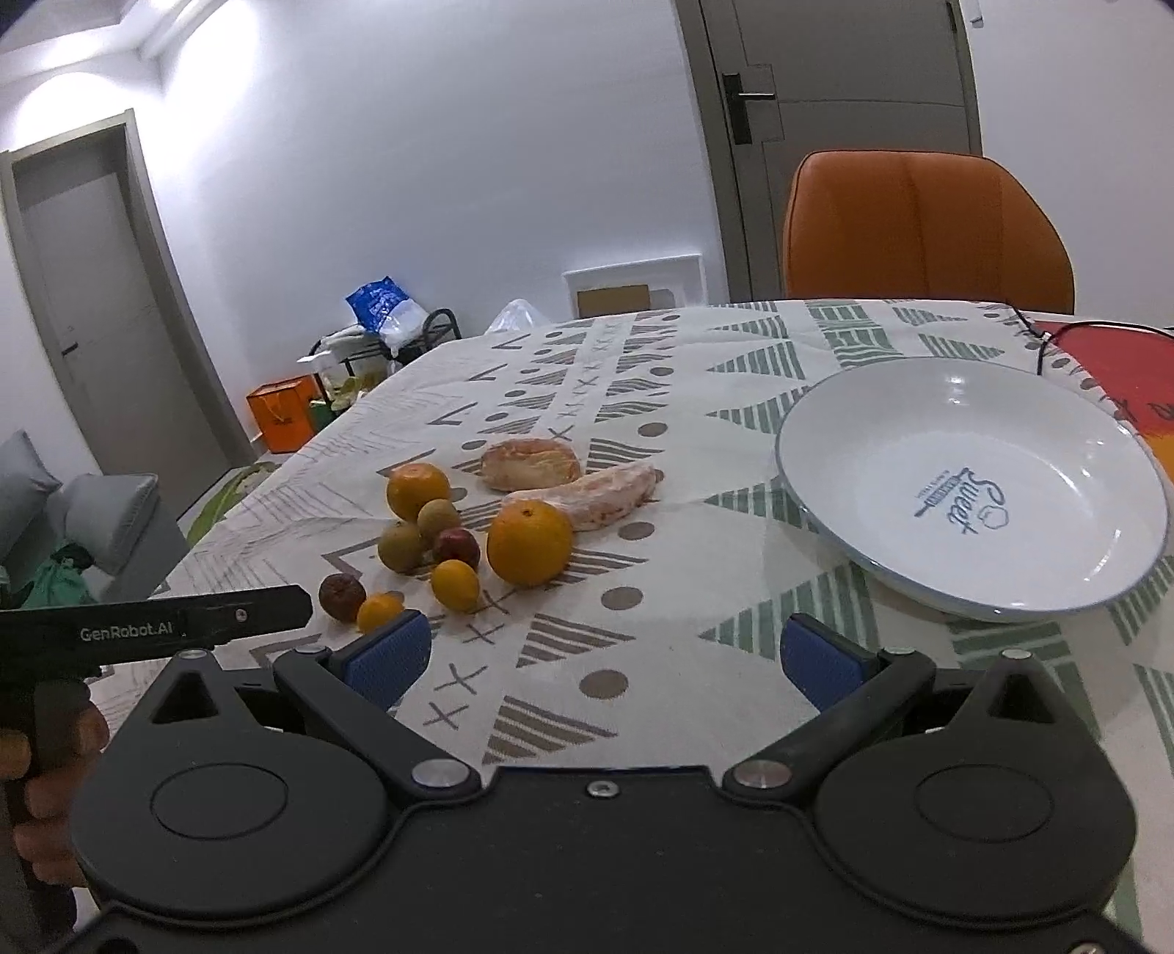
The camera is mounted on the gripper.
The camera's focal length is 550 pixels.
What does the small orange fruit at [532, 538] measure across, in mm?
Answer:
40mm
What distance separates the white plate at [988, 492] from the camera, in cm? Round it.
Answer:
23cm
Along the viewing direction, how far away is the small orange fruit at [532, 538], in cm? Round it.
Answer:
25cm
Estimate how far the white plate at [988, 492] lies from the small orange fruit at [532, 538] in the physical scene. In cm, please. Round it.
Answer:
23cm
